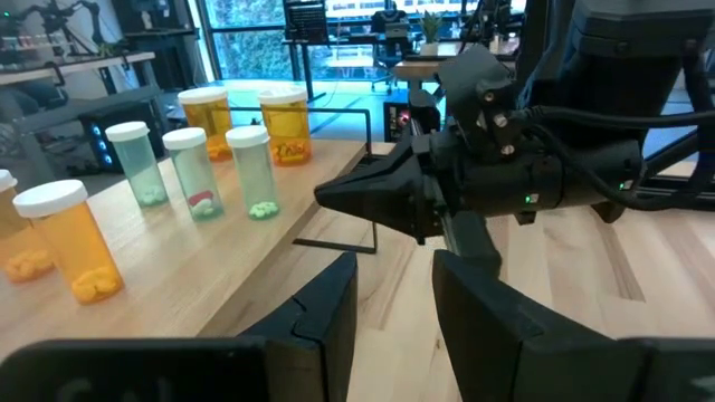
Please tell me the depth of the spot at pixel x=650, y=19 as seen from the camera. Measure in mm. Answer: 168 mm or so.
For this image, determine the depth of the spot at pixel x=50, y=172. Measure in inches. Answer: Close to 101.4 in.
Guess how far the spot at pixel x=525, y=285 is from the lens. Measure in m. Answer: About 0.393 m from the camera.
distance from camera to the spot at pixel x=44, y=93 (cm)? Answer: That's 255.2 cm.
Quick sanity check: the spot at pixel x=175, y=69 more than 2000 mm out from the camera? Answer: yes
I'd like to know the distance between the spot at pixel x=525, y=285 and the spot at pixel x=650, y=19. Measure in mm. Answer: I'd say 288 mm.
